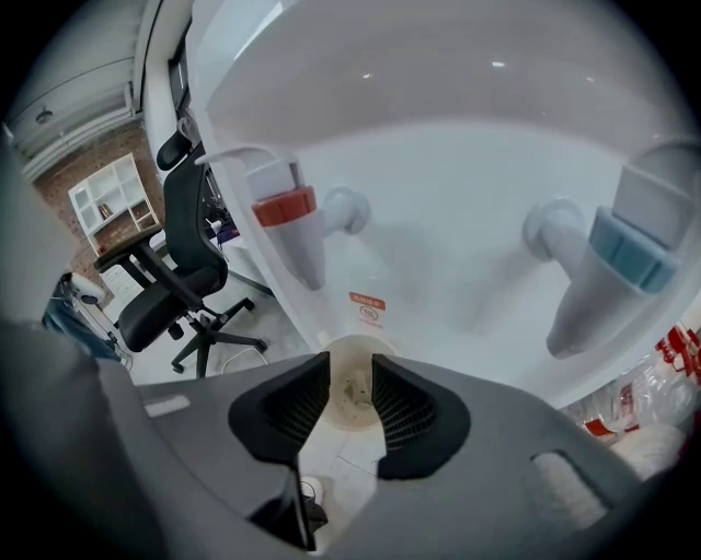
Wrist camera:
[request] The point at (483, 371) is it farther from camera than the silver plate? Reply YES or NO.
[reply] I don't see a silver plate.
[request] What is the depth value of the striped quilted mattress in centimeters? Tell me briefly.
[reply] There isn't a striped quilted mattress in this view.
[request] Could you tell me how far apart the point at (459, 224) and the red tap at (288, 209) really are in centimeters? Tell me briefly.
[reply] The distance is about 7.5 centimeters.
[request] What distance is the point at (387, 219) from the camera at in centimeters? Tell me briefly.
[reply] Depth: 8.6 centimeters.
